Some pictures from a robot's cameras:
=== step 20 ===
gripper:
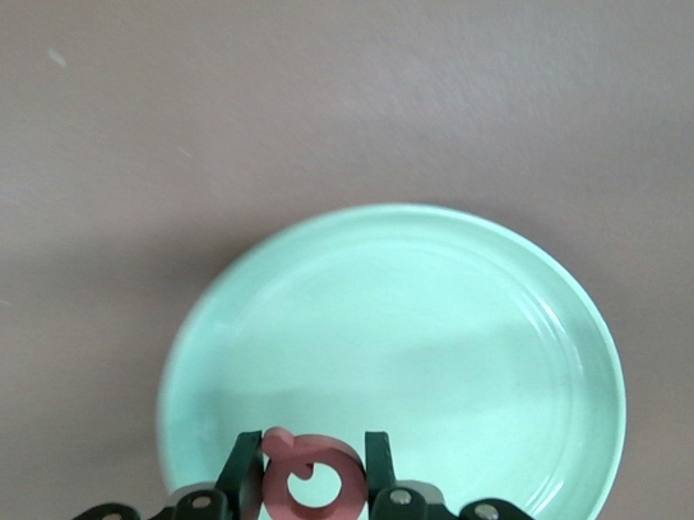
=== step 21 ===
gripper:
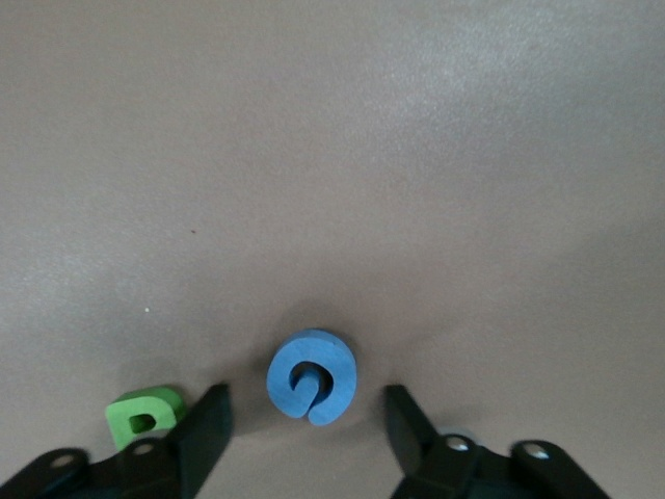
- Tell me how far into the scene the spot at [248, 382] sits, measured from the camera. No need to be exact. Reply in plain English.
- The range from the camera to the spot at [248, 382] is 15 cm.
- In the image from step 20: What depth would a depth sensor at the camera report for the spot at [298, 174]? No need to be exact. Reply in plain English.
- The z-distance from the camera to the spot at [298, 174] is 21 cm.
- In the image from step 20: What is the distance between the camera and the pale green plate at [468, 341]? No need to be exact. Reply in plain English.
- The pale green plate at [468, 341] is at a depth of 22 cm.
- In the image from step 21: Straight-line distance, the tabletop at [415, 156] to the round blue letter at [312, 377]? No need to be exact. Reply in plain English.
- distance from the tabletop at [415, 156] to the round blue letter at [312, 377] is roughly 8 cm
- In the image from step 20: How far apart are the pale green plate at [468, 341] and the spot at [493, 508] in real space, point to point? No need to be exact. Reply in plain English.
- distance from the pale green plate at [468, 341] to the spot at [493, 508] is roughly 12 cm
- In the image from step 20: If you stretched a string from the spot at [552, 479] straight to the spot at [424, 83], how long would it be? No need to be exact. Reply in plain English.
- The distance separating the spot at [552, 479] and the spot at [424, 83] is roughly 19 cm.
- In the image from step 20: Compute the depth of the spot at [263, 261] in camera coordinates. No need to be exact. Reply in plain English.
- The camera sees the spot at [263, 261] at a depth of 20 cm.
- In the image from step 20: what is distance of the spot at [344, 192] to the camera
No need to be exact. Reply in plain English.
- In camera coordinates, the spot at [344, 192] has a depth of 21 cm.
